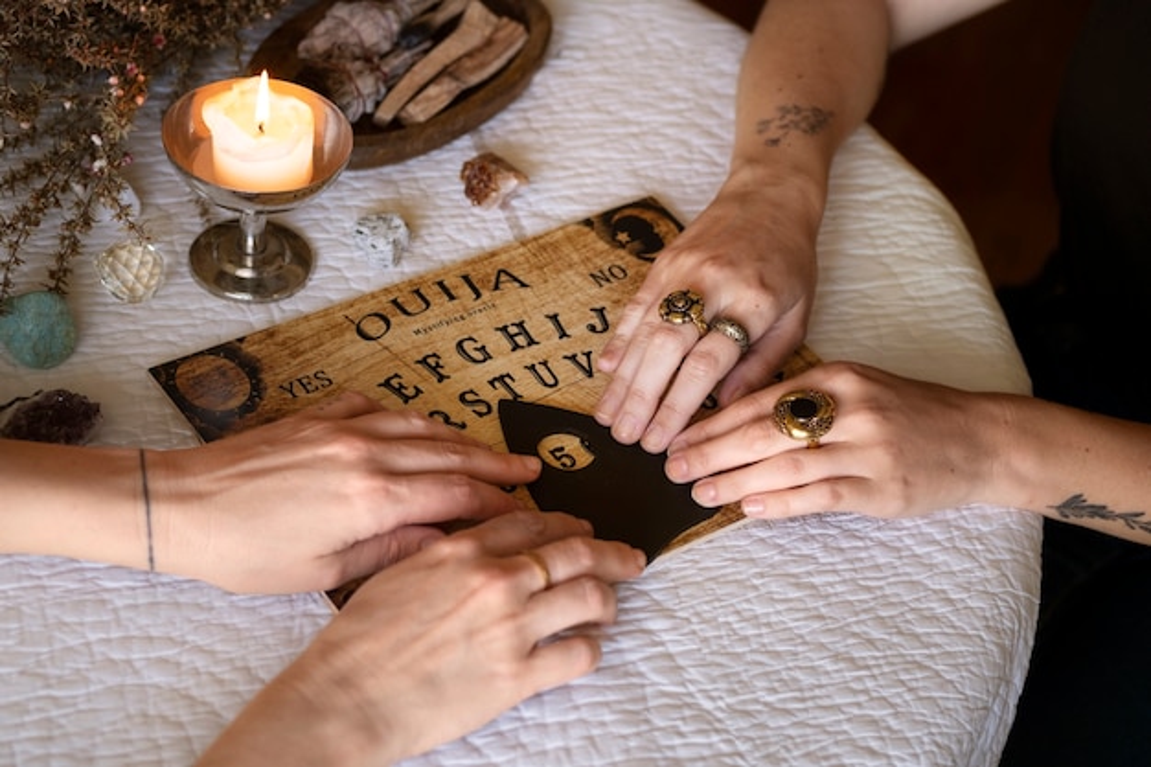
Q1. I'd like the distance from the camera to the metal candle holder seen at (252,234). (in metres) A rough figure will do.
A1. About 1.00 metres.

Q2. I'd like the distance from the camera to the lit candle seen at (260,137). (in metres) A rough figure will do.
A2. About 0.94 metres.

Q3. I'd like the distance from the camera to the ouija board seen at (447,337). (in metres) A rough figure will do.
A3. About 0.99 metres.

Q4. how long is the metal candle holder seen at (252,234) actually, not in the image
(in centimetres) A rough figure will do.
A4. Maybe 12 centimetres.

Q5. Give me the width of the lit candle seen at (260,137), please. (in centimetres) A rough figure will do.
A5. Around 6 centimetres across.

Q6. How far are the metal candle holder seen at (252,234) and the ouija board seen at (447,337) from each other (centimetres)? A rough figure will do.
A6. It comes to 12 centimetres.

